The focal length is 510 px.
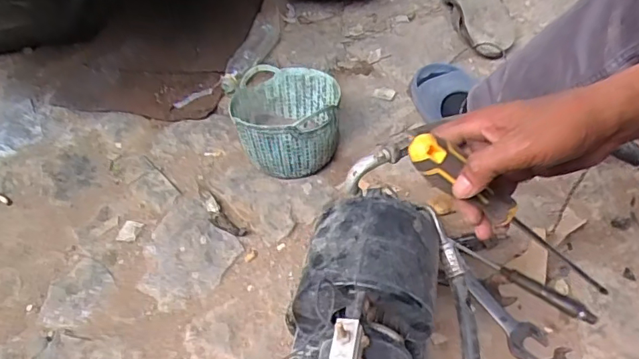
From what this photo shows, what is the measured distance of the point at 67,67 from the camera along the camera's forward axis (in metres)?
1.09

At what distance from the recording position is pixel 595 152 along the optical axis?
0.37m

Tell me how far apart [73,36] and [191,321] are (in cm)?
85.8

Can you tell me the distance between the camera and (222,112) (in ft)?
3.48

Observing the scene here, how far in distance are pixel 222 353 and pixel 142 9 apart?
0.97 m

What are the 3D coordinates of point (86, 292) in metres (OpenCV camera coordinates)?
(-0.352, 0.170, 0.765)

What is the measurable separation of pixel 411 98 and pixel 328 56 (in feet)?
0.69

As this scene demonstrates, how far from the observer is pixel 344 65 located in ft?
3.59

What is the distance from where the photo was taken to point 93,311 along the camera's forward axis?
745 millimetres

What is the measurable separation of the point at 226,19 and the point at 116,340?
33.54 inches

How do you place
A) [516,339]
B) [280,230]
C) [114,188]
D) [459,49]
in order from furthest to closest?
1. [459,49]
2. [114,188]
3. [280,230]
4. [516,339]

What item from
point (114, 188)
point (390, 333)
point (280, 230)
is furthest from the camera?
point (114, 188)

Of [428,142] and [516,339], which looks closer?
[428,142]

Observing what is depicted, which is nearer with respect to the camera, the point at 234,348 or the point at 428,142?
the point at 428,142

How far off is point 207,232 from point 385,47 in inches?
23.16

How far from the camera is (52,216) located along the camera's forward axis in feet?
2.84

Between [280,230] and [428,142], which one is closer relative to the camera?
[428,142]

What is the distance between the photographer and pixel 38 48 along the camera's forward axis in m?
1.14

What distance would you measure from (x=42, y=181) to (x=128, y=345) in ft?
1.25

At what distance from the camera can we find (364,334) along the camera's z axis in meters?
0.41

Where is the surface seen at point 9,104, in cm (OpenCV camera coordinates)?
(-62.8, -15.3, 102.8)

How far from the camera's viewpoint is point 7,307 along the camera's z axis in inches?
29.74

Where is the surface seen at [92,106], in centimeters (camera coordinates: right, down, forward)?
(-46.0, -14.8, 102.6)
